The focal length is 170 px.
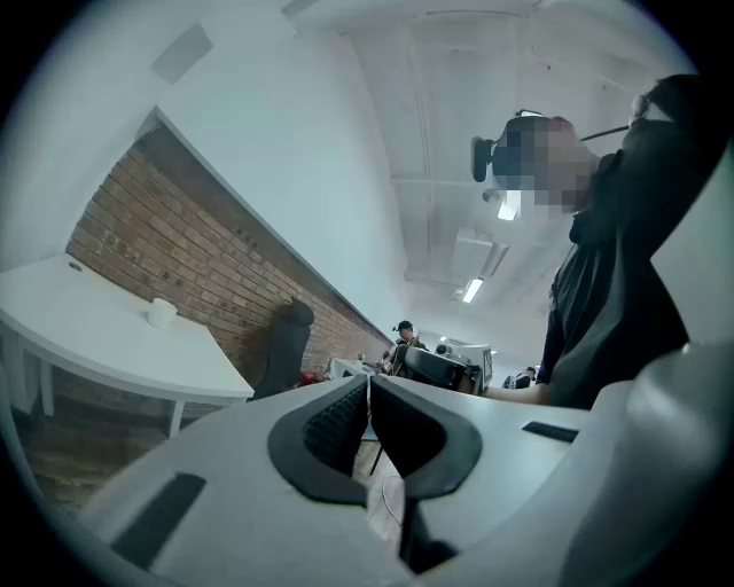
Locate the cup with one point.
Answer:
[162, 312]

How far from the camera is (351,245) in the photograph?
67.84 inches

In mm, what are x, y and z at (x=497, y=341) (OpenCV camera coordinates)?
(3958, 1565, 4450)

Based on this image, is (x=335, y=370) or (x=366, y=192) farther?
(x=335, y=370)

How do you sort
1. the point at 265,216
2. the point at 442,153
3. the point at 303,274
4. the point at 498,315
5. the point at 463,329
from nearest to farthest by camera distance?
1. the point at 265,216
2. the point at 303,274
3. the point at 442,153
4. the point at 498,315
5. the point at 463,329

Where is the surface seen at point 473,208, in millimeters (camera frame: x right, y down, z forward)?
(1494, -1159, 2094)

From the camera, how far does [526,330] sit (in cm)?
371.0

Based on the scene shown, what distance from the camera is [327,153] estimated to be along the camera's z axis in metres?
1.089

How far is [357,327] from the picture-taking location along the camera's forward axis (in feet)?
8.585

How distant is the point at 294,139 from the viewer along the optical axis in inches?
32.13

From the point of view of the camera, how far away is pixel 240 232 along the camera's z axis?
0.855 meters

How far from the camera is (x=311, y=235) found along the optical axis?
120.2 centimetres

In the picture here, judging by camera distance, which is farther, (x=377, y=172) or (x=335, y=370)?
(x=335, y=370)

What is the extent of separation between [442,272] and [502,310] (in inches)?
83.82

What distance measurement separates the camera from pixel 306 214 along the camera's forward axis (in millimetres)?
1109

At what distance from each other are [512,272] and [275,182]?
12.959 ft

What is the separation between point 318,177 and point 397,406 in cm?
138.9

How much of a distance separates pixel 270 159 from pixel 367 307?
2041 mm
